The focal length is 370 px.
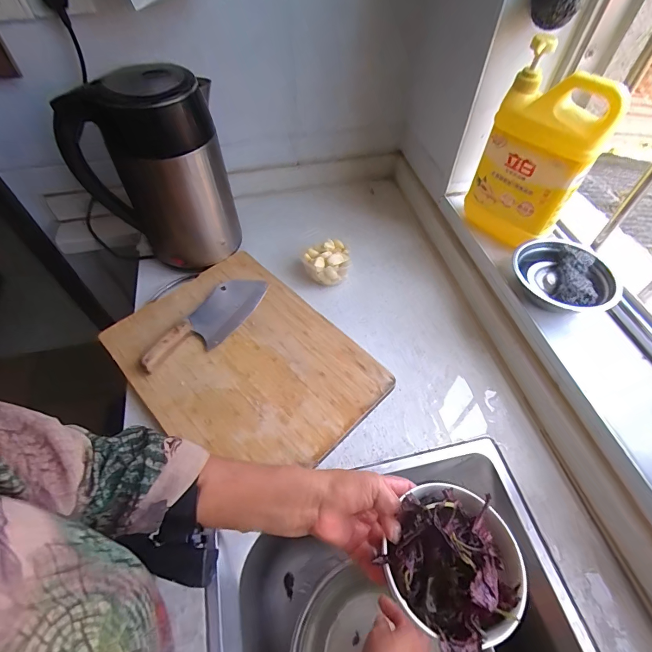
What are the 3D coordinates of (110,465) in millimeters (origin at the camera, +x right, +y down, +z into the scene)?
(-177, 115, 304)

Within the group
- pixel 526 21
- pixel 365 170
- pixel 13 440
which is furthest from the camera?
pixel 365 170

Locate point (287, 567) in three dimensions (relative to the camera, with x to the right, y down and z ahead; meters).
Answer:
(-0.060, 0.381, 0.582)

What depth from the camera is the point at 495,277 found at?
61.3 cm

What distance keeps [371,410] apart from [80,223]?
72.0cm

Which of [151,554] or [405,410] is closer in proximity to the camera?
[151,554]

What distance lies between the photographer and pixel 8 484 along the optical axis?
212mm

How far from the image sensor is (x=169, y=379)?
54.6 cm

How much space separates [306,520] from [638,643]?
1.312ft

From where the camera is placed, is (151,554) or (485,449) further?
(485,449)

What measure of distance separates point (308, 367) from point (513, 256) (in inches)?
13.99

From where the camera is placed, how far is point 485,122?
620 millimetres

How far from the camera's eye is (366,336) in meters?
0.61

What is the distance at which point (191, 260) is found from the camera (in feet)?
2.20

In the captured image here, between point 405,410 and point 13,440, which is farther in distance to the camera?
point 405,410

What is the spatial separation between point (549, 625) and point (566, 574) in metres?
0.17

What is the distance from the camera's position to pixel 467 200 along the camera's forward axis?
64.9 cm

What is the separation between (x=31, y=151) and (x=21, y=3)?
312 mm

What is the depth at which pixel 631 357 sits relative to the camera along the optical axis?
0.51 m

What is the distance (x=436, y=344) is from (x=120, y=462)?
470 millimetres

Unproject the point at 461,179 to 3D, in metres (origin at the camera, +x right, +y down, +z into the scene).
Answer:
(0.255, -0.275, 0.696)

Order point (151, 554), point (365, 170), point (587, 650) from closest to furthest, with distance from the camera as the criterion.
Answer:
point (151, 554)
point (587, 650)
point (365, 170)

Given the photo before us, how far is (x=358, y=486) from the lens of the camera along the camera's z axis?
0.33 m
